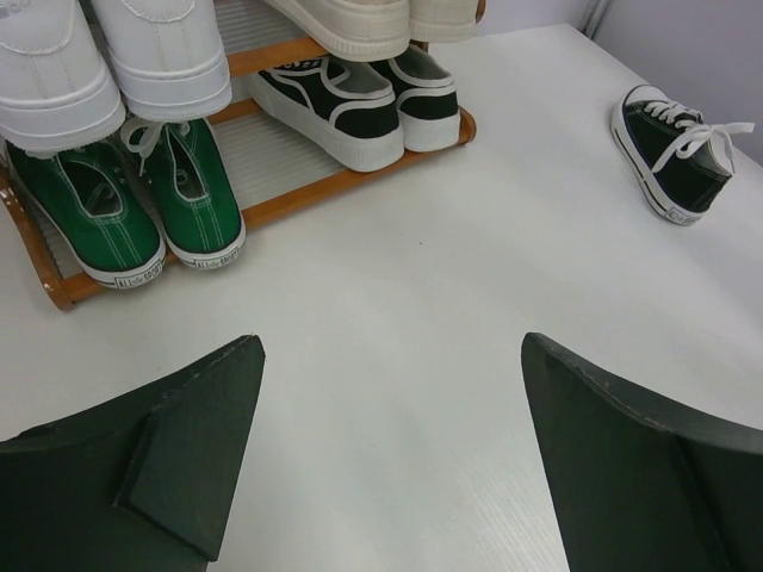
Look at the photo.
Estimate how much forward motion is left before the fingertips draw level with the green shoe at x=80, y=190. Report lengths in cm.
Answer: 21.8 cm
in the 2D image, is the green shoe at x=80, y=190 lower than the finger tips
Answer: no
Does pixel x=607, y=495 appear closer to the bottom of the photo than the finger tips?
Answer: yes
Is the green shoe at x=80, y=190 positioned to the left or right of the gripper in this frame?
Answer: left
